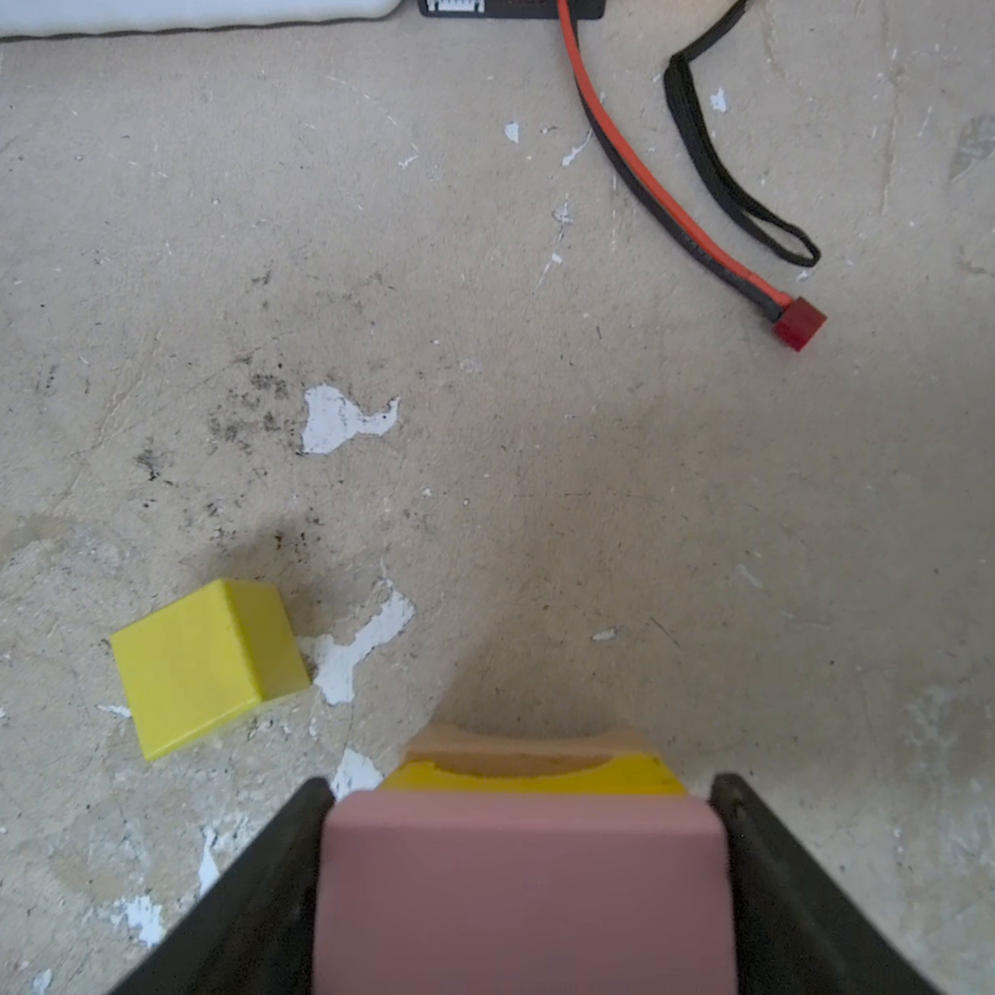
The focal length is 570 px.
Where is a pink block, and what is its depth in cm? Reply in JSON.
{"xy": [479, 892], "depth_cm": 8.2}
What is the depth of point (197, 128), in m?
0.20
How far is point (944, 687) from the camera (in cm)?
15.5
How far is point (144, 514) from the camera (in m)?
0.17
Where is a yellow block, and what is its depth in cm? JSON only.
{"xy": [211, 657], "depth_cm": 13.4}
